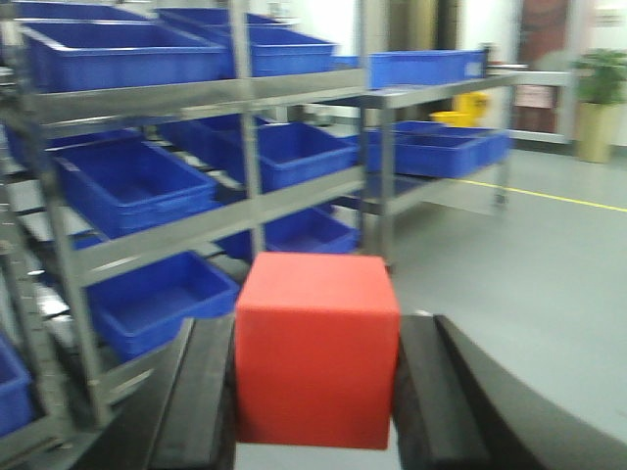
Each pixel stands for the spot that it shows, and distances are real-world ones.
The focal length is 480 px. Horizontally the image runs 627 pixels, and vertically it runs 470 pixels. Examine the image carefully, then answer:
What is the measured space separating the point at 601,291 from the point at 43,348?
216.1 cm

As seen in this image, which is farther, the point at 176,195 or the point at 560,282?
the point at 560,282

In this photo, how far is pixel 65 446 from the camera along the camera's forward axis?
1.42m

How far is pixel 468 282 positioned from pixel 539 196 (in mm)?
1471

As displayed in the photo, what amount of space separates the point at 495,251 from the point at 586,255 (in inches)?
17.35

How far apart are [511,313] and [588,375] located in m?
0.40

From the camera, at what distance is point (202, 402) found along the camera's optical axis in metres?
0.08

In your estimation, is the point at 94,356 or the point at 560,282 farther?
the point at 560,282

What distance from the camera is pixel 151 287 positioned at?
70.01 inches

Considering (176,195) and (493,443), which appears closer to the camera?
(493,443)

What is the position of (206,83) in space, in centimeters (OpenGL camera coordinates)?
(-32.1, 40.2, -147.1)

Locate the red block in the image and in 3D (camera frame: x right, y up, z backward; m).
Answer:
(314, 353), at (0.000, -0.027, -0.097)

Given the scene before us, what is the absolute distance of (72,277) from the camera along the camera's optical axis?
4.408ft

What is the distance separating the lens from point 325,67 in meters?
1.80

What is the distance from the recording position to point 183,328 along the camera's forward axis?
105 mm

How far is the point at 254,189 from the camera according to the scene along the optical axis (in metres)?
1.69

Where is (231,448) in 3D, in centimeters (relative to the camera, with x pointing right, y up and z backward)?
(-1.5, -4.3, -9.2)

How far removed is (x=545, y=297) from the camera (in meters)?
2.13
